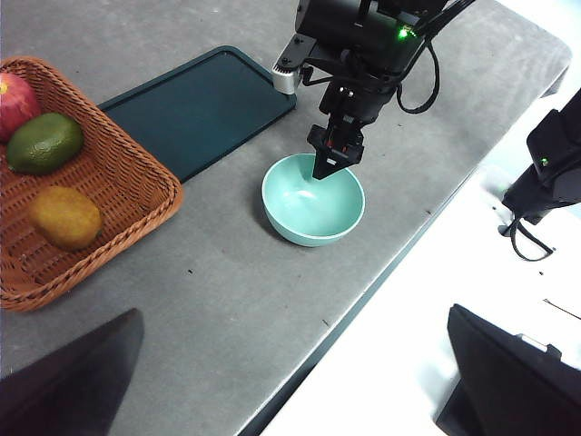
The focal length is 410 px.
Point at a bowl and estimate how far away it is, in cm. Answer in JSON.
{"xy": [313, 204], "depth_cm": 51.8}
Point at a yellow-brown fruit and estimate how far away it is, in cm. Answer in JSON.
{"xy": [64, 217], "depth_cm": 40.1}
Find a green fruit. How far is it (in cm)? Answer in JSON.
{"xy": [44, 142], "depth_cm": 44.1}
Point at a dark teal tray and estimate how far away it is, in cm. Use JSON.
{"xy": [195, 104], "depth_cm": 58.1}
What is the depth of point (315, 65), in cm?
38.5
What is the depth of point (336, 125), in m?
0.442
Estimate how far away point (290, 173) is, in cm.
50.6
